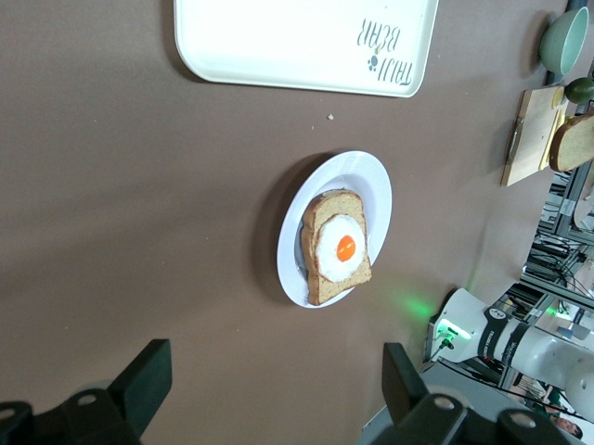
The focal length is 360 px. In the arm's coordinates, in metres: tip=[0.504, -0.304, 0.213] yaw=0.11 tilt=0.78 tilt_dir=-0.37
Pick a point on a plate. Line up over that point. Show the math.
Plate: pixel (357, 171)
Spot straight below the gripper: (123, 224)
Error right in the picture ≈ 0.283 m
Error up in the picture ≈ -0.004 m
Picture right, in the arm's axes = (cos(yaw), sin(yaw)) = (cos(0.11), sin(0.11)) = (0.994, 0.110)
Picture up, in the arm's axes = (-sin(yaw), cos(yaw)) = (-0.110, 0.994)
Move = error right × picture right + error up × picture up = 0.283 × (0.994, 0.110) + (-0.004) × (-0.110, 0.994) = (0.282, 0.027) m
Target = tip + move = (0.504, -0.304) + (0.282, 0.027) = (0.786, -0.277) m
Distance to move = √(0.282² + 0.027²) = 0.283 m
Lined up before the move (within 0.02 m)? 0.283 ≥ 0.02, so no
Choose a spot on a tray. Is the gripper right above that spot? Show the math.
Tray: pixel (364, 46)
Spot straight below the gripper: (123, 224)
Error right in the picture ≈ 0.313 m
Error up in the picture ≈ 0.145 m
Picture right, in the arm's axes = (cos(yaw), sin(yaw)) = (cos(0.11), sin(0.11)) = (0.994, 0.110)
Picture up, in the arm's axes = (-sin(yaw), cos(yaw)) = (-0.110, 0.994)
Move = error right × picture right + error up × picture up = 0.313 × (0.994, 0.110) + 0.145 × (-0.110, 0.994) = (0.295, 0.179) m
Target = tip + move = (0.504, -0.304) + (0.295, 0.179) = (0.799, -0.125) m
Distance to move = √(0.295² + 0.179²) = 0.345 m
Lined up (within 0.02 m)? 0.345 ≥ 0.02, so no
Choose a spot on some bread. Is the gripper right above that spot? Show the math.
Bread: pixel (332, 203)
Spot straight below the gripper: (123, 224)
Error right in the picture ≈ 0.246 m
Error up in the picture ≈ -0.040 m (as if seen from straight overhead; perspective puts the point's pixel above the landing spot)
Picture right, in the arm's axes = (cos(yaw), sin(yaw)) = (cos(0.11), sin(0.11)) = (0.994, 0.110)
Picture up, in the arm's axes = (-sin(yaw), cos(yaw)) = (-0.110, 0.994)
Move = error right × picture right + error up × picture up = 0.246 × (0.994, 0.110) + (-0.040) × (-0.110, 0.994) = (0.249, -0.013) m
Target = tip + move = (0.504, -0.304) + (0.249, -0.013) = (0.753, -0.317) m
Distance to move = √(0.249² + (-0.013)²) = 0.249 m
Lined up (within 0.02 m)? 0.249 ≥ 0.02, so no
